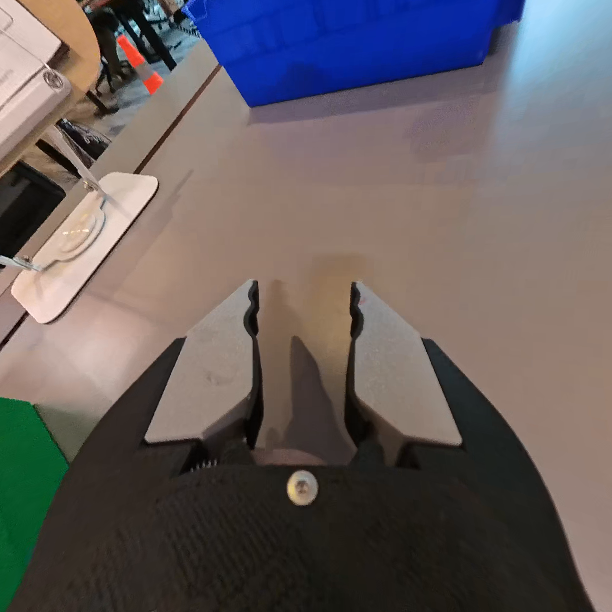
Which one is more distant from the lens: pixel (536, 486) or the bench seen at (432, 214)? Answer in a sentence.
Between pixel (536, 486) and the bench seen at (432, 214), the more distant from the lens is the bench seen at (432, 214).
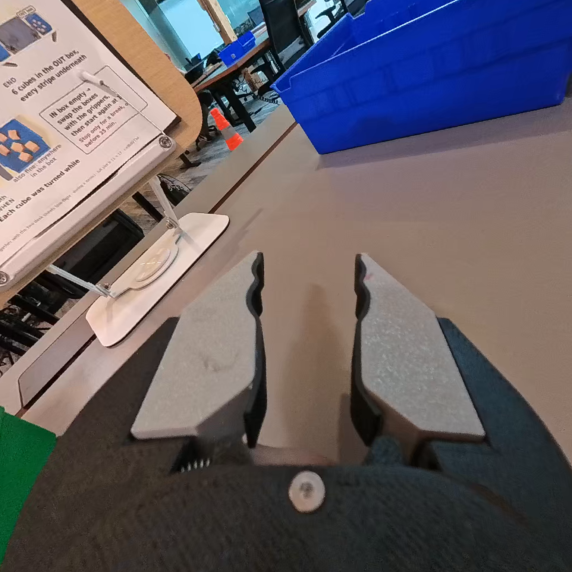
Which one is more distant from the lens: pixel (113, 155) or the grey table seen at (495, 254)? Answer in a sentence.
Between pixel (113, 155) and the grey table seen at (495, 254), the more distant from the lens is pixel (113, 155).
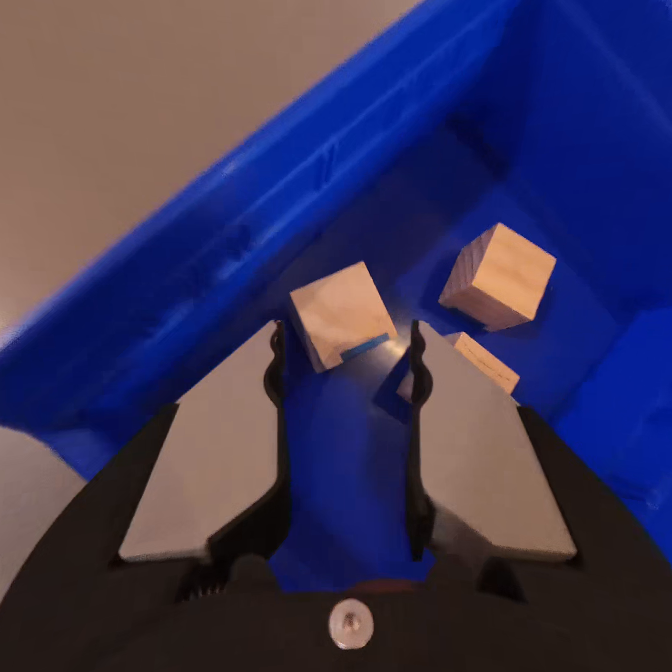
Which one is more distant from the lens: pixel (353, 133) or the blue bin seen at (633, 201)? Answer in a sentence.
Between pixel (353, 133) and the blue bin seen at (633, 201), the more distant from the lens is the blue bin seen at (633, 201).
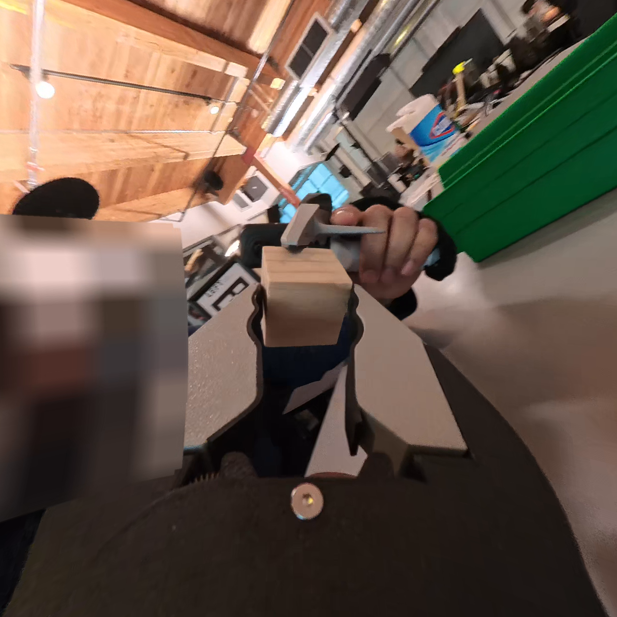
Which one is more distant from the lens: pixel (278, 221) or the cube seen at (304, 303)? Answer in a sentence.
Between pixel (278, 221) and the cube seen at (304, 303), the more distant from the lens is pixel (278, 221).
